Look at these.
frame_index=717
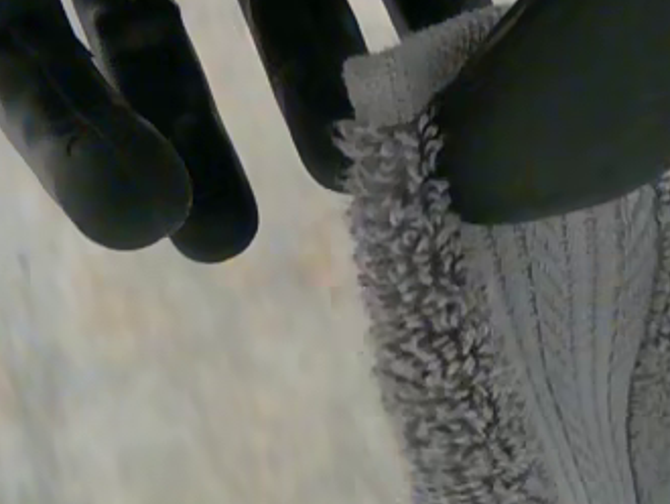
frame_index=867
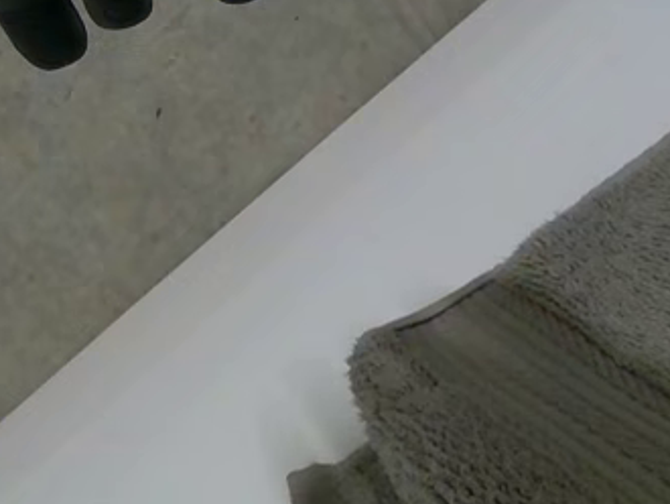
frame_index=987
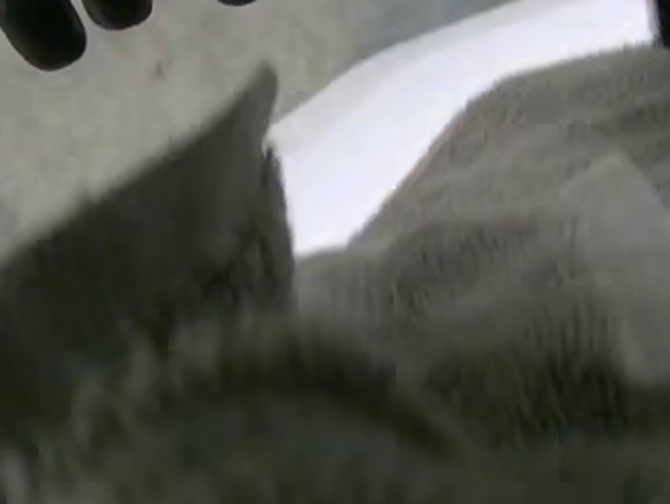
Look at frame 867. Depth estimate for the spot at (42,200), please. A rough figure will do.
around 0.60 m
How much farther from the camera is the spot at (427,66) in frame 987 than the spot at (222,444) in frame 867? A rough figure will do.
0.32 m
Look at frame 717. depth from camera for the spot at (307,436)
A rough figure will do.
around 0.55 m
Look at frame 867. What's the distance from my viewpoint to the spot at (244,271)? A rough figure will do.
around 0.51 m
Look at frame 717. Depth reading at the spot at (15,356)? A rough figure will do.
around 0.56 m
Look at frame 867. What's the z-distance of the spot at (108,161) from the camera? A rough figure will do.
around 0.61 m
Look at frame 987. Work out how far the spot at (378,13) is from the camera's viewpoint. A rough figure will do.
around 0.95 m
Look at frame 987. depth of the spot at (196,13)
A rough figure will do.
around 0.79 m
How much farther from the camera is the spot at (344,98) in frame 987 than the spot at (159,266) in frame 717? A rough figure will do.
0.19 m
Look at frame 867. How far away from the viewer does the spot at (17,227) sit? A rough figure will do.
around 0.60 m
